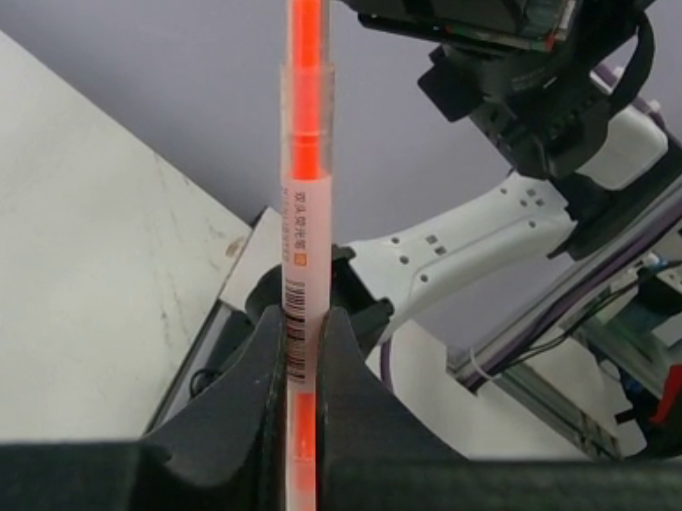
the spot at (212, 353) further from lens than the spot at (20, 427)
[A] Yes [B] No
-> A
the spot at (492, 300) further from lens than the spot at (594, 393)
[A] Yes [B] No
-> B
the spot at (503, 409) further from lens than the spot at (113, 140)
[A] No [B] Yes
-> B
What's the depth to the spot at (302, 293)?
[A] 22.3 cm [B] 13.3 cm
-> B
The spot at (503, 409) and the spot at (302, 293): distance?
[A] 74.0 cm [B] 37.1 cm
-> A
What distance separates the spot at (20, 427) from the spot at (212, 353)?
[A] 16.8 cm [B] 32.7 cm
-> A
